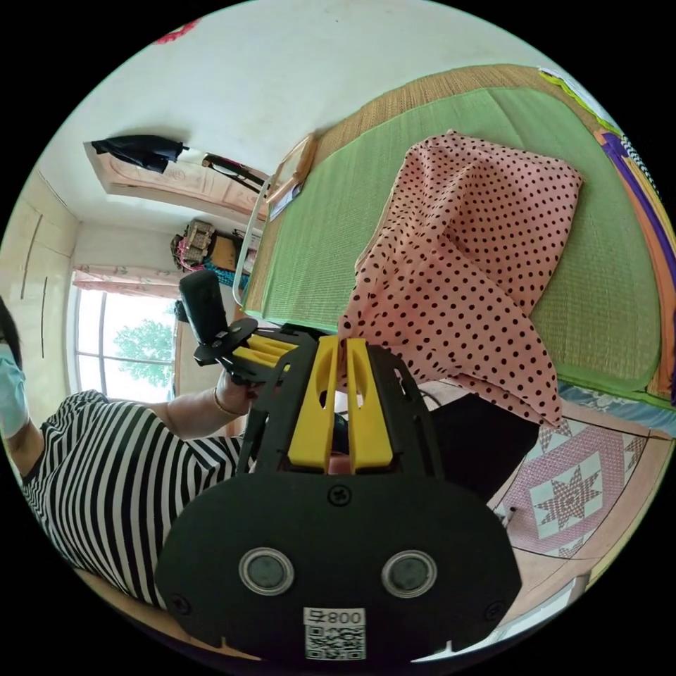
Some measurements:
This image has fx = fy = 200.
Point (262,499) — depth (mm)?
About 42 millimetres from the camera.
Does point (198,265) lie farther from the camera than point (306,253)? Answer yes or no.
yes
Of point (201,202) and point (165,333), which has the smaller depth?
Point (201,202) is nearer.
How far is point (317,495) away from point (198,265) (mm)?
Roughly 2591 millimetres.
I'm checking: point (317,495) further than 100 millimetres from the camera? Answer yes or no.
no
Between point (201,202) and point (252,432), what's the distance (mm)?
Straight line: 2400 millimetres.
